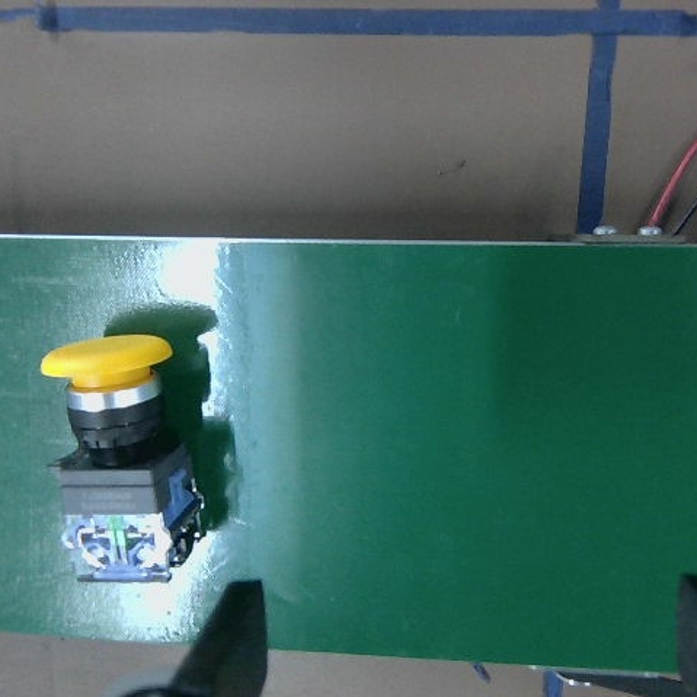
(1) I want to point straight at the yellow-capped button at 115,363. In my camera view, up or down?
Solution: Camera frame says up.
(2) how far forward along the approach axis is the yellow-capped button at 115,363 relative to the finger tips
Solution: Approximately 6.1 centimeters.
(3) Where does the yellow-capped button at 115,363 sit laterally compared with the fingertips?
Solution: 10.8 centimeters to the left.
